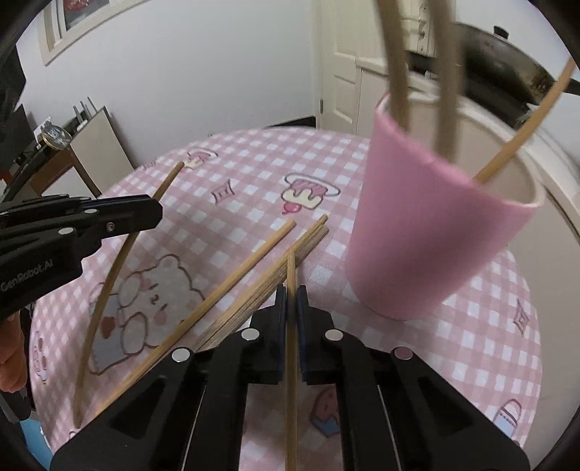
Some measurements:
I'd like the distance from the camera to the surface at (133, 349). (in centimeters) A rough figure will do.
~12 cm
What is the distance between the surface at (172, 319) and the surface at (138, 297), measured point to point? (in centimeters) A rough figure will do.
~4 cm
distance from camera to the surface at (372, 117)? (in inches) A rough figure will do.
~16 in
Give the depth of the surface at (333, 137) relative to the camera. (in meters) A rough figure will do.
~0.25 m
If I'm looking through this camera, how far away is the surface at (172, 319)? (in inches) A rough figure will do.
~5 in
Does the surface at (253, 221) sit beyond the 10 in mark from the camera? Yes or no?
no
